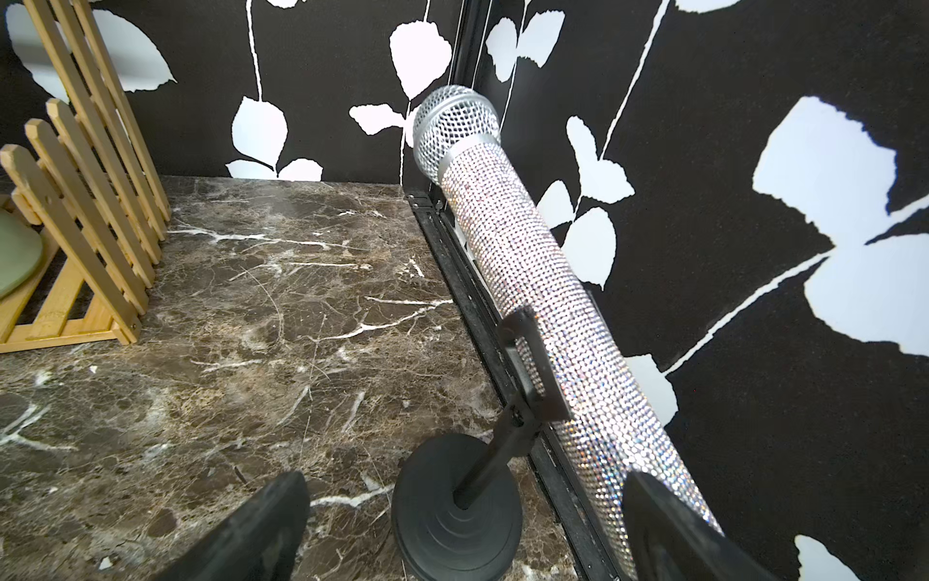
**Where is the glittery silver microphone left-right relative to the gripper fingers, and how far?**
0.058 m right or so.

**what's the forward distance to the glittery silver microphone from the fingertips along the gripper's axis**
Approx. 0.026 m.

